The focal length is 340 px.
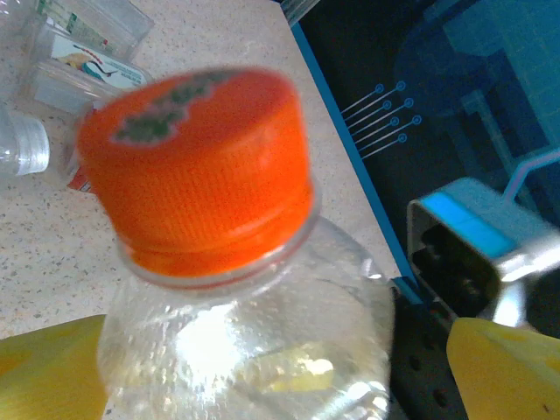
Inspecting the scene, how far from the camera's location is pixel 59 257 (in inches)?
10.62

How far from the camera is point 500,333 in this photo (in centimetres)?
7.8

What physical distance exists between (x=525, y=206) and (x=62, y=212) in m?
0.662

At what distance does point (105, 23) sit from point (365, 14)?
20.64 inches

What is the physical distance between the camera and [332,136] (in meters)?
0.660

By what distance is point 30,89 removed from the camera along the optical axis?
0.969 feet

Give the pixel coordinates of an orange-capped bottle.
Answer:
(244,290)

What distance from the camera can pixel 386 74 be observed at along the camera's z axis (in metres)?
0.667

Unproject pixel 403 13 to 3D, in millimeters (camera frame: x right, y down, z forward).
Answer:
(229, -363, 625)

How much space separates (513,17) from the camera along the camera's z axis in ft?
1.738

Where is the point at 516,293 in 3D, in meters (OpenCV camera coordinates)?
(0.068, 0.024, 0.097)

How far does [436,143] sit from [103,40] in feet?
1.836

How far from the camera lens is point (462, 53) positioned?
58.1 centimetres

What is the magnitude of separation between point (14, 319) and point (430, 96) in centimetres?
67.1

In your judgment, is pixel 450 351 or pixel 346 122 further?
pixel 346 122

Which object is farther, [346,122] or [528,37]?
[346,122]

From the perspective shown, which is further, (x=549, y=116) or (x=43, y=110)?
(x=549, y=116)

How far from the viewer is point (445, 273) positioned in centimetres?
12.2
